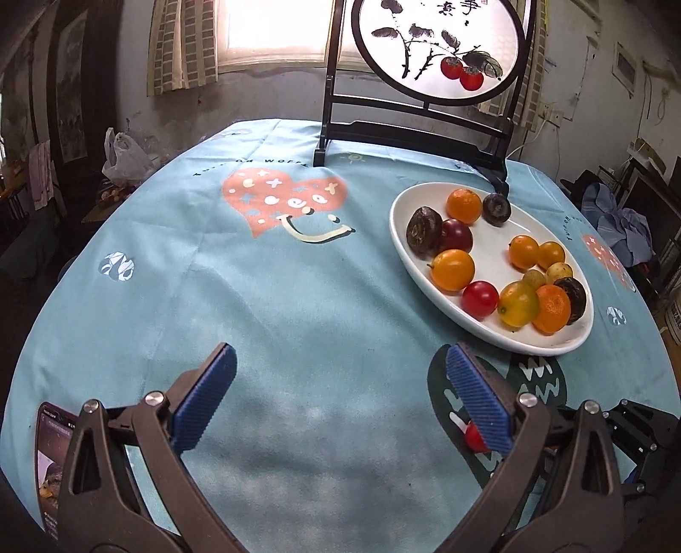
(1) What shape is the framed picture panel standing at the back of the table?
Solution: Round or oval
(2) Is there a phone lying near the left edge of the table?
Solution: Yes, a phone is lying near the table's left edge.
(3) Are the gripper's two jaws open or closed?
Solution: Open
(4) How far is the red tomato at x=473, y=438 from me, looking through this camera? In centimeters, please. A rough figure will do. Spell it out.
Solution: Twelve centimetres
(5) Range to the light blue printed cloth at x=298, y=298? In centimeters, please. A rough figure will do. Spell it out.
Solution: Twenty centimetres
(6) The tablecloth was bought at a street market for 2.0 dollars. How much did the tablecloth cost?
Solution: The tablecloth cost 2.0 dollars.
